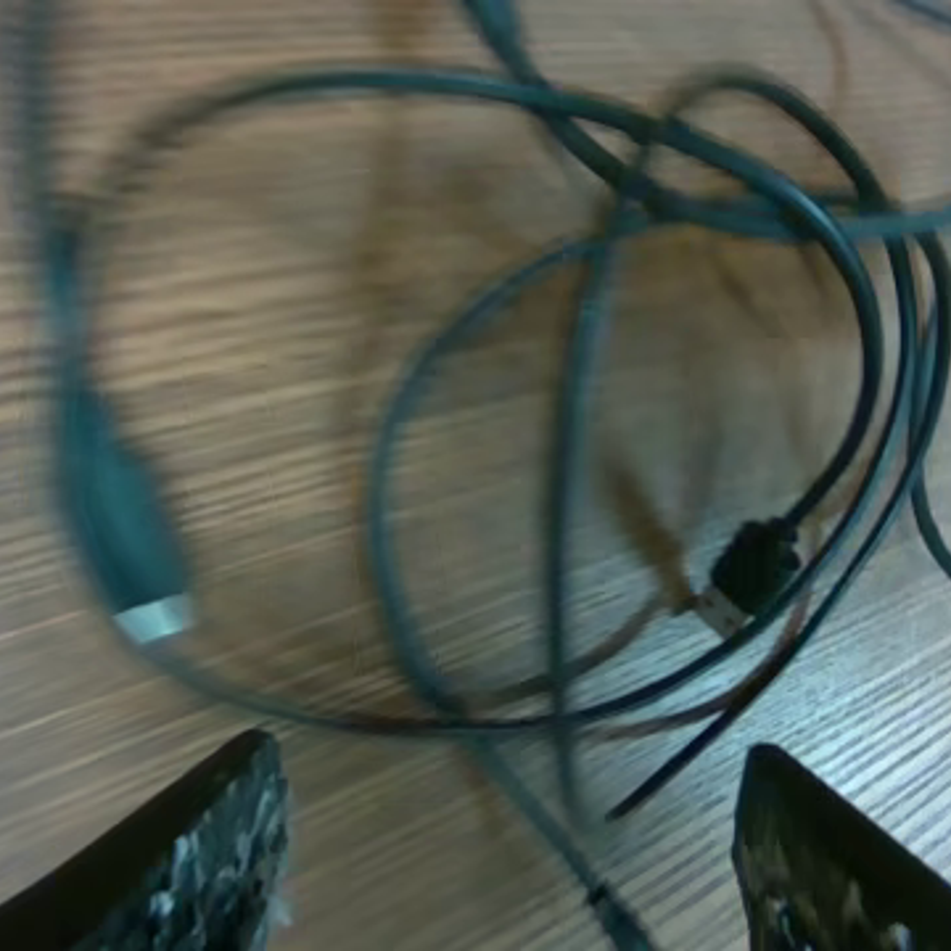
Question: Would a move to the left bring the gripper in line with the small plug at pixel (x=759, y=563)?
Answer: no

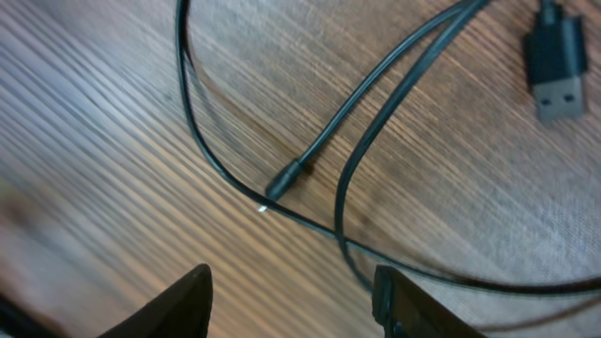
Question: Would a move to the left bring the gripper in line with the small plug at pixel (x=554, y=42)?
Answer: no

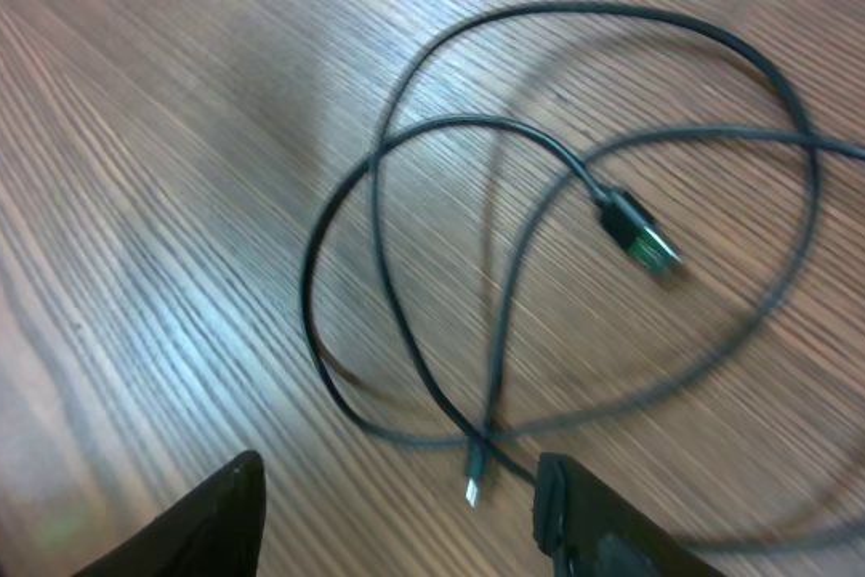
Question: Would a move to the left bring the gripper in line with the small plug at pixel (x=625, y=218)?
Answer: no

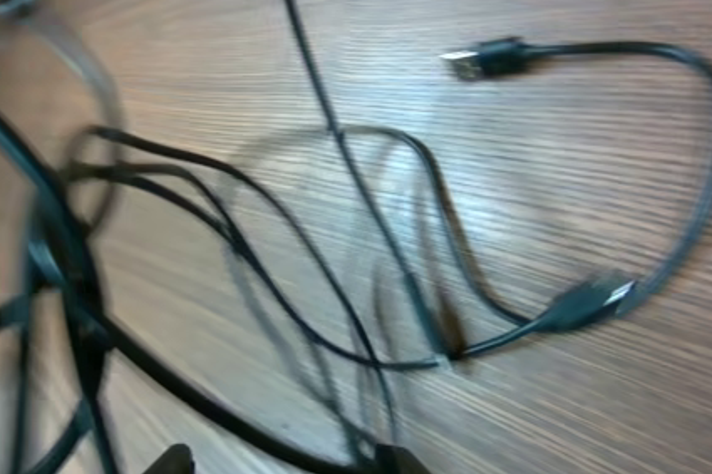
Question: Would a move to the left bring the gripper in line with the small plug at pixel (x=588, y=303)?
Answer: no

